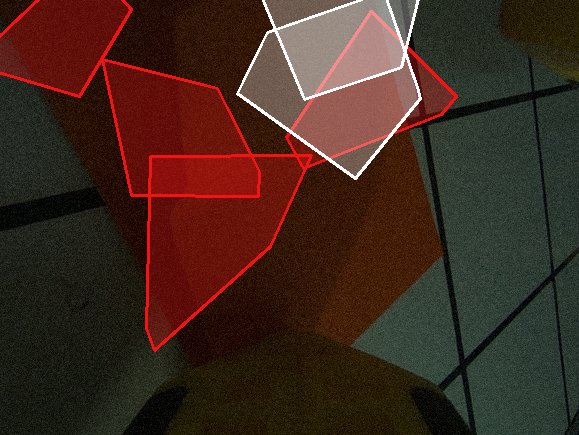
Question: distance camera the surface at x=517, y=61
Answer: 0.173 m

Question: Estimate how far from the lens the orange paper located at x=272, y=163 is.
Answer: 0.087 m

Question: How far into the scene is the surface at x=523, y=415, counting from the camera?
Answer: 0.181 m

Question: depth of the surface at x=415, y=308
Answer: 0.128 m

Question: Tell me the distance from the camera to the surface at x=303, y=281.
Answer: 0.096 m

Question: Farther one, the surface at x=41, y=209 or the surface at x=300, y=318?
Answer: the surface at x=300, y=318

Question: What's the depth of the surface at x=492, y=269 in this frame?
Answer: 0.160 m

